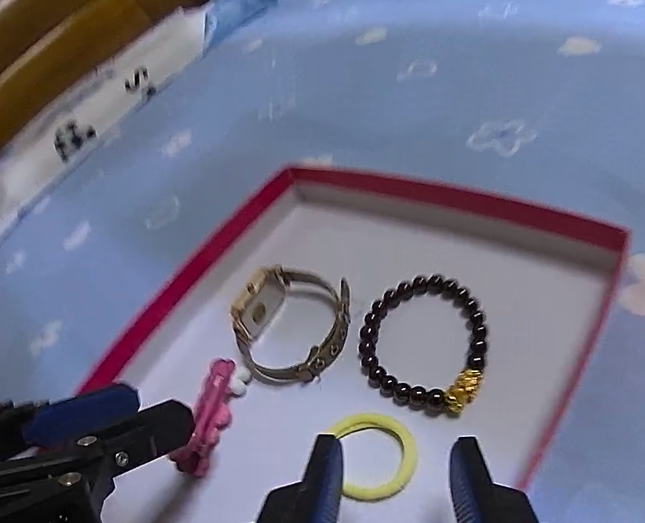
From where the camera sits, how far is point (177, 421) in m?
0.162

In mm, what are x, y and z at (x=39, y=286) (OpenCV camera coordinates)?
(-299, 15, 428)

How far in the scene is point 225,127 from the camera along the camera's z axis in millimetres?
479

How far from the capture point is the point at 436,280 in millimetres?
216

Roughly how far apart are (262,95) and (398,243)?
0.324 metres

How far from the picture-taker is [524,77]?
32.2 cm

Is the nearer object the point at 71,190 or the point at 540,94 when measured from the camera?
the point at 540,94

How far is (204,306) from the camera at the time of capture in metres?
0.277

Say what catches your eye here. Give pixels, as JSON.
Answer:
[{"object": "yellow hair tie", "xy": [375, 456]}]

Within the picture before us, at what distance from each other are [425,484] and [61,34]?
1224 millimetres

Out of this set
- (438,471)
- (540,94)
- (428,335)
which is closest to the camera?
(438,471)

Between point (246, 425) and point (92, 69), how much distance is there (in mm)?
1119

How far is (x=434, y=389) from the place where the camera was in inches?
6.83

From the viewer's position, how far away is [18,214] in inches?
25.53

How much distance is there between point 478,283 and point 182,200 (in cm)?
28.6

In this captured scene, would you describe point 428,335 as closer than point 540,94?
Yes

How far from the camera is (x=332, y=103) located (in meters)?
0.411

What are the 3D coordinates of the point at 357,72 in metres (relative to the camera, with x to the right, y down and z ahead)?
(0.030, -0.189, 0.439)
